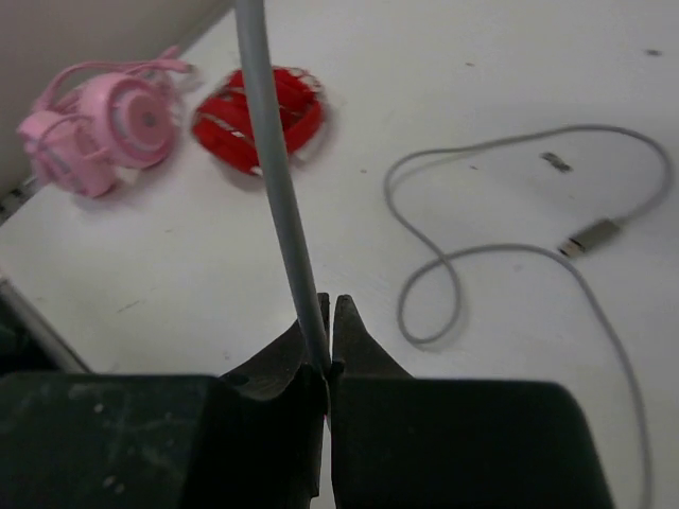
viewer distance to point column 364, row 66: 0.503 m
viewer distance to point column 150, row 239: 0.444 m
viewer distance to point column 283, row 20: 0.599 m
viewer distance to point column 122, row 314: 0.403 m
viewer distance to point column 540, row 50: 0.447 m
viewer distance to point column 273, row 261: 0.392 m
